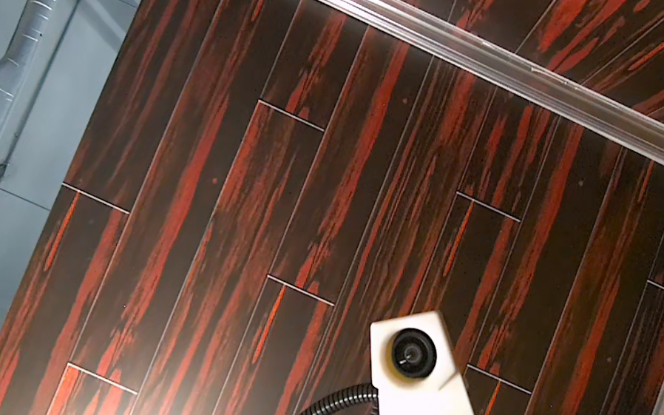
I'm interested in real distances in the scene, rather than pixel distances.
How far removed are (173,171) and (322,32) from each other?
0.31 m

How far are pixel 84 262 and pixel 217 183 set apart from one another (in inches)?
8.94

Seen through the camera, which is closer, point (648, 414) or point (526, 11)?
point (526, 11)

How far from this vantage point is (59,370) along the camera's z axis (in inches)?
29.62

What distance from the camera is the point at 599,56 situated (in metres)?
0.67

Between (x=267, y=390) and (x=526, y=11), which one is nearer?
(x=526, y=11)

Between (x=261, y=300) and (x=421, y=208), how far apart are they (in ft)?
0.92

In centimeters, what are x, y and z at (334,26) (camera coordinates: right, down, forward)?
(0.9, -26.1, 82.3)

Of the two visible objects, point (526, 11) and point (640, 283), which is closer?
point (526, 11)

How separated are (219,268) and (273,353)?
146mm

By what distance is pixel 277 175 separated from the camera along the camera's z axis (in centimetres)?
78.7

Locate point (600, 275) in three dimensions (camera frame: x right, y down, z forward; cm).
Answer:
(42.9, 10.3, 75.0)

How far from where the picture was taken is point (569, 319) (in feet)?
2.43

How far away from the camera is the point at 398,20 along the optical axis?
2.619ft

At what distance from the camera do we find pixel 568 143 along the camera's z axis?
78.3cm

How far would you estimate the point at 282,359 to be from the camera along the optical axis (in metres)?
0.74

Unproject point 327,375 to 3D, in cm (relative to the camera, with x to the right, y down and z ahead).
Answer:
(-0.5, 24.4, 73.8)

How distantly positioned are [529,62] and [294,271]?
1.537 feet

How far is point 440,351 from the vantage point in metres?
0.20

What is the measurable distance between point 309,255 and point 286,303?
0.08 meters

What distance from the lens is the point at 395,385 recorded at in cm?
20.2
